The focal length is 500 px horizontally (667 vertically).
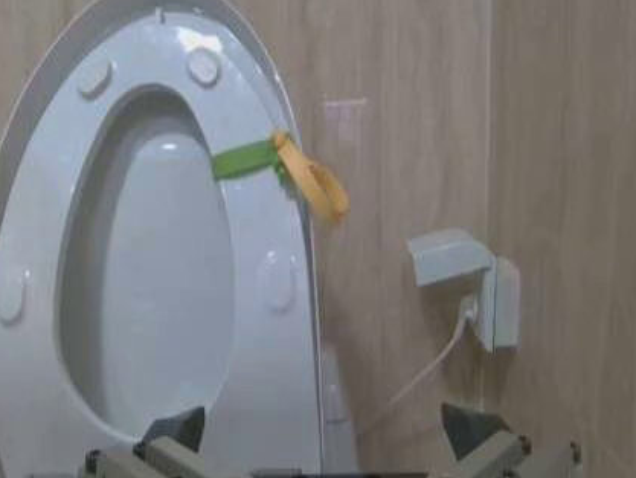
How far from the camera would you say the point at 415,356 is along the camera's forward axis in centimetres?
87.9

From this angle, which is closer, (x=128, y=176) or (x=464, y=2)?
(x=128, y=176)

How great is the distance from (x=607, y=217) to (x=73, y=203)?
0.570 meters

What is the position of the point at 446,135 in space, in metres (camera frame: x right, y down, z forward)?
(0.218, -0.132, 0.851)

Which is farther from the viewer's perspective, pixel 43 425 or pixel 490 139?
pixel 490 139

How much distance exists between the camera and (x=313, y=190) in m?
0.502

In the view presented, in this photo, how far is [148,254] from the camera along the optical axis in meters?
0.588

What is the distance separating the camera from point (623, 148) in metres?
0.476

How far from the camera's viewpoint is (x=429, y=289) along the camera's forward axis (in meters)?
0.873

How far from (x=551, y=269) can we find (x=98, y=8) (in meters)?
0.604

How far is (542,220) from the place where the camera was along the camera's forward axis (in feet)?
2.116

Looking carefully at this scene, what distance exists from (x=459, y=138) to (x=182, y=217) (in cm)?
49.6

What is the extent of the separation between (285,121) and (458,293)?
0.475m

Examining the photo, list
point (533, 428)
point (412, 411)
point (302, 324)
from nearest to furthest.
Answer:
point (302, 324) → point (533, 428) → point (412, 411)

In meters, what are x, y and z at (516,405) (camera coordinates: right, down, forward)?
(0.294, 0.186, 0.725)

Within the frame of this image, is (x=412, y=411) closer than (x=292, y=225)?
No

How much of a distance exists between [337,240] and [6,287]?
1.678 feet

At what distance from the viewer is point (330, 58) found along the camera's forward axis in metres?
0.843

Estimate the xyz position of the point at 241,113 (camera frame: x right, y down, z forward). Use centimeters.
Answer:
(-8.5, -10.3, 54.5)

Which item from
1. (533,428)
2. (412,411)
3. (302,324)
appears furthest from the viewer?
(412,411)

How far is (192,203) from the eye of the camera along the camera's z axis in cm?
58.5

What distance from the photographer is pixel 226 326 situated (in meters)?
0.577

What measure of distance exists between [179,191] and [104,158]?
0.090m
